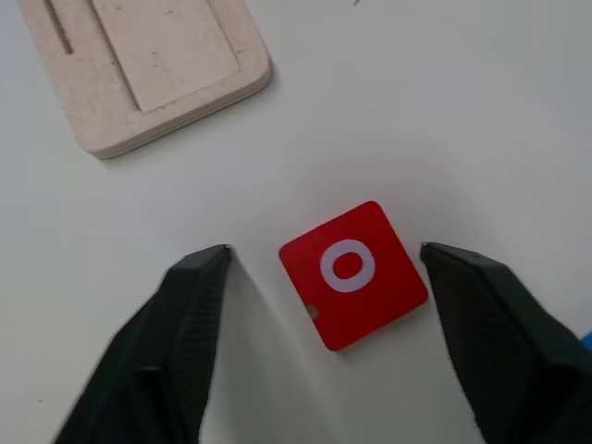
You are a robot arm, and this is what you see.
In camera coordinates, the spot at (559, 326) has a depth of 63 millimeters.
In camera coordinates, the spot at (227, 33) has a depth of 113 millimeters.
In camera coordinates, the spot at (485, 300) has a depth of 71 millimeters.
